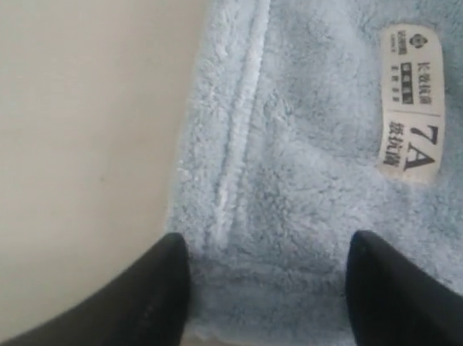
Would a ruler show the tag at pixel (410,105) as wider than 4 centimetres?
Nope.
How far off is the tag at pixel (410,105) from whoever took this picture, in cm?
Approx. 14.2 centimetres.
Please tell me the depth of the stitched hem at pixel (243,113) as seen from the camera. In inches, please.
Approx. 5.5 inches.
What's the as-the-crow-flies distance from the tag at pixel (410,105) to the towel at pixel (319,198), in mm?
Approx. 46 millimetres.
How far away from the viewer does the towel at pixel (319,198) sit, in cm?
Approx. 13.0 centimetres.
